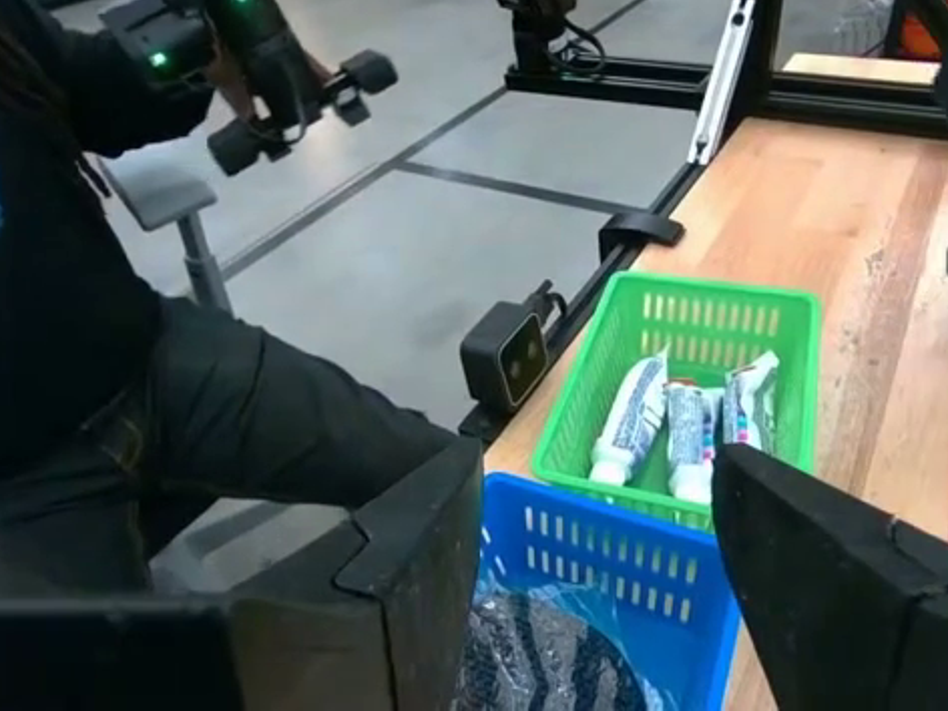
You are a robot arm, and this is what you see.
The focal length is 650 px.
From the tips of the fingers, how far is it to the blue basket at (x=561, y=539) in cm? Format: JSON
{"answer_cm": 17.5}
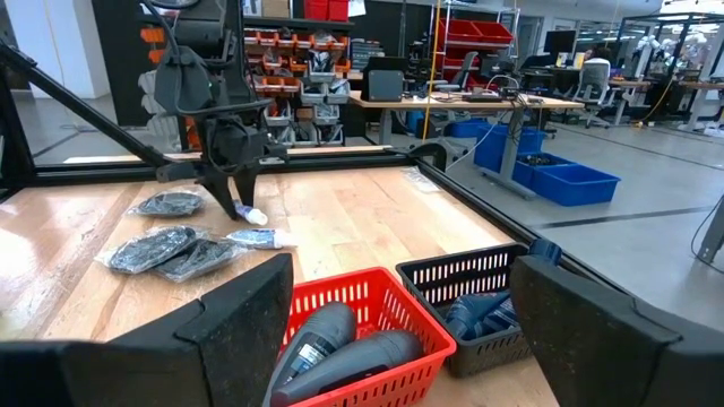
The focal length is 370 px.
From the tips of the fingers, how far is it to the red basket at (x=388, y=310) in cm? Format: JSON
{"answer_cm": 22.1}
